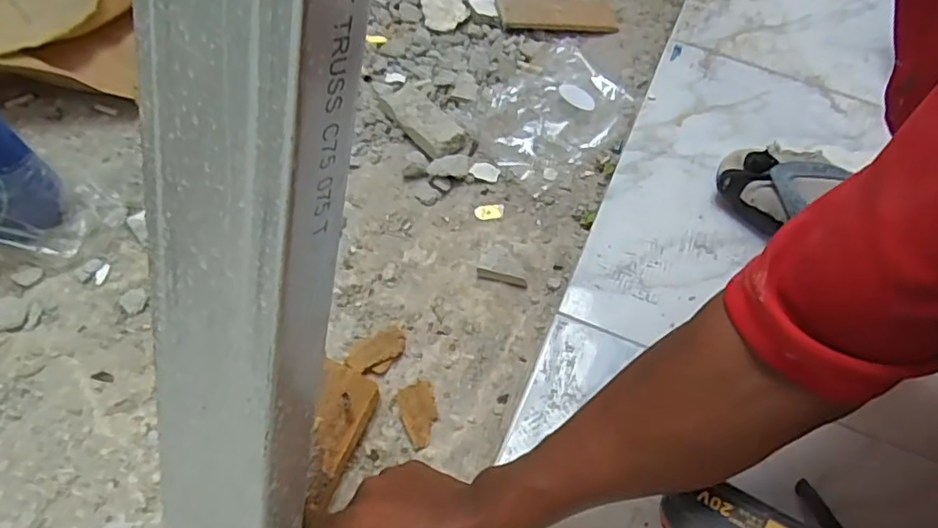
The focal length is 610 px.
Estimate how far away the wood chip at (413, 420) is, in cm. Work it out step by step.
Opposite edges: (408, 385), (427, 446)
Real span ≈ 5.1 cm
Span in the image = √((427 - 408)² + (446 - 385)²) = 64 px
Distance from the camera = focal length × real span / span in the image = 610 × 5.1 / 64 = 48.6 cm
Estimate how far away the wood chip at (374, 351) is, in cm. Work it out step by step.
Opposite edges: (354, 371), (401, 330)
Real span ≈ 5.2 cm
Span in the image = √((401 - 354)² + (371 - 330)²) = 62 px
Distance from the camera = focal length × real span / span in the image = 610 × 5.2 / 62 = 51.2 cm
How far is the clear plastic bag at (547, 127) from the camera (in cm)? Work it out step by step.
Opposite edges: (501, 174), (609, 78)
Real span ≈ 15.7 cm
Span in the image = √((609 - 501)² + (174 - 78)²) = 144 px
Distance from the camera = focal length × real span / span in the image = 610 × 15.7 / 144 = 66.5 cm
